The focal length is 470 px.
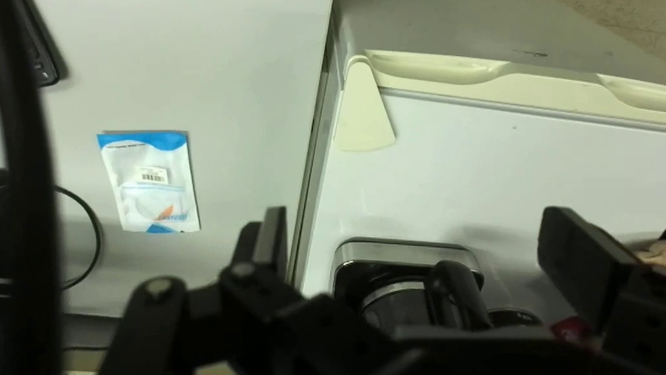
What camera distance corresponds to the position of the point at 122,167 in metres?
0.77

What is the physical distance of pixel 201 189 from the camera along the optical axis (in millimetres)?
806

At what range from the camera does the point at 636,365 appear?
81 mm

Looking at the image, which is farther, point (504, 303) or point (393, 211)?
point (504, 303)

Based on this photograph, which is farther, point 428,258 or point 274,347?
point 428,258

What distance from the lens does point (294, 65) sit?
67.8 centimetres

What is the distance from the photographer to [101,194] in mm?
806

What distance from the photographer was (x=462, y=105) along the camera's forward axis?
1.873 ft

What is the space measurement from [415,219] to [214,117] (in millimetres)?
341

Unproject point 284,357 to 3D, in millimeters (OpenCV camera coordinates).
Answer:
(-10, 34, 96)

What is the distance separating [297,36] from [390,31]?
0.432ft

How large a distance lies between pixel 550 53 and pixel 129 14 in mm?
557

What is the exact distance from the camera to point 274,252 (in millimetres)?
128

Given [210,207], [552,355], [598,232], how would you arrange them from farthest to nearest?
[210,207], [598,232], [552,355]

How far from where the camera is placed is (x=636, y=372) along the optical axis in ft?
0.26

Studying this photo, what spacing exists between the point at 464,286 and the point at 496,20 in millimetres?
411

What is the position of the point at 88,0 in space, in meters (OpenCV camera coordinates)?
(-0.321, -0.246, 0.610)
